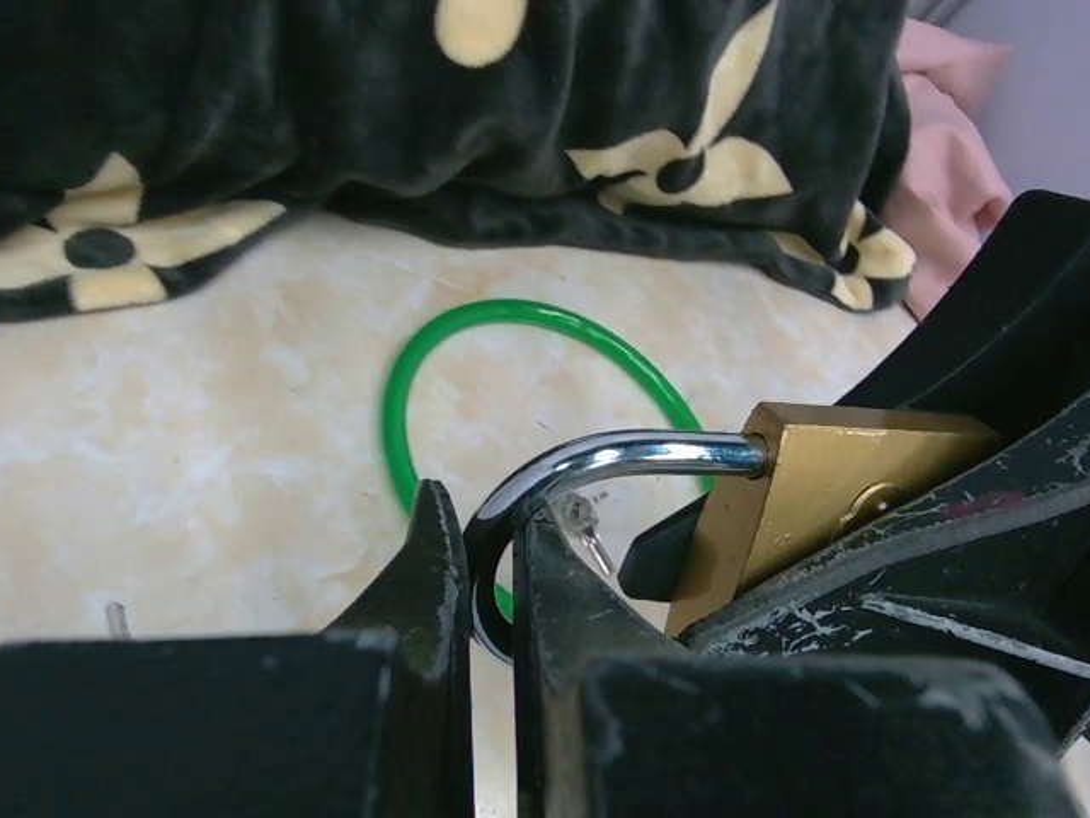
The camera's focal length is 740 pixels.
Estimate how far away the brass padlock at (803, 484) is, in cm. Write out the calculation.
True size ≈ 2.8 cm
Endpoints: (759, 406), (834, 537)
Size in pixels = √((834 - 759)² + (537 - 406)²) = 151 px
Depth = focal length × true size / size in pixels = 740 × 2.8 / 151 = 13.7 cm
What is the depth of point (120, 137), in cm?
29.3
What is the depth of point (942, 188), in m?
0.55
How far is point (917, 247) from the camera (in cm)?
56.8
